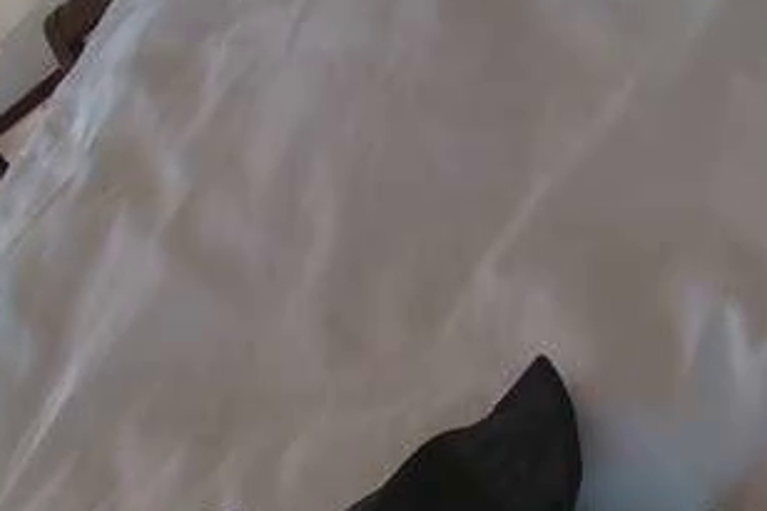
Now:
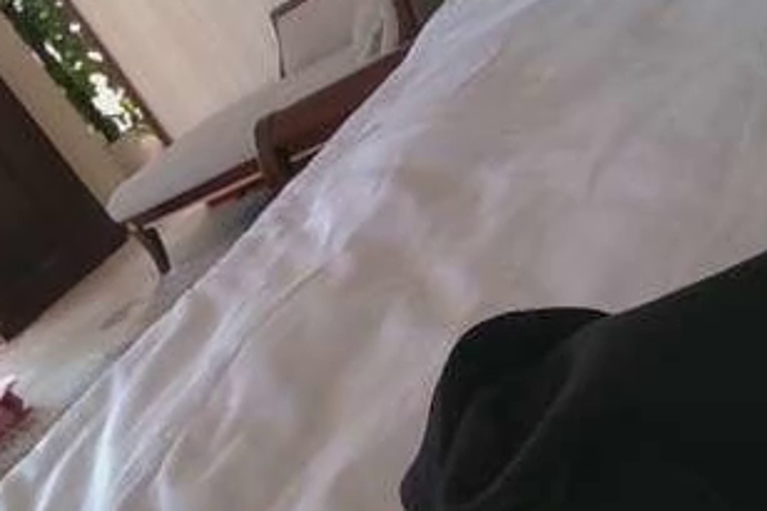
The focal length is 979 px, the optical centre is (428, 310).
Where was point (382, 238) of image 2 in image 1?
[118, 136]
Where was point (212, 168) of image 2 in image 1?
[36, 73]
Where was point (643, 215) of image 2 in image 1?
[328, 69]
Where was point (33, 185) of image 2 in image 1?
out of view
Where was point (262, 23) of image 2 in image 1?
out of view
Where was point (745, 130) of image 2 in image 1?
out of view
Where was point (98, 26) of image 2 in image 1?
out of view
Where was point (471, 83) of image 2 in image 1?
out of view
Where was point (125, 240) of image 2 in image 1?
out of view
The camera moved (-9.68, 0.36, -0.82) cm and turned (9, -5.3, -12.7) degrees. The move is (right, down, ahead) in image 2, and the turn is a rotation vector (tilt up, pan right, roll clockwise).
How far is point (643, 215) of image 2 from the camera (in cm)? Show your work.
Match in image 1: (328, 69)
Lens distortion: small
Corrected for the turn = (328, 69) rotated by (-9, 5.3, 12.7) degrees = (457, 221)
Disparity in x = 457 - 643 = -186 px
Pixels from centre = 457 - 428 = 29 px
Depth = (focal length * move right - pixels from centre * move ahead) / disparity = (979 * (-9.68) - 29 * (-0.82)) / (-186) = (-9476.72 - (-23.78)) / (-186) = -9452.94 / (-186) = 50.8 cm
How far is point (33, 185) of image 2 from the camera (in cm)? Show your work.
Match in image 1: out of view, so can't triangulate
Estimated depth ≈ 492.9 cm
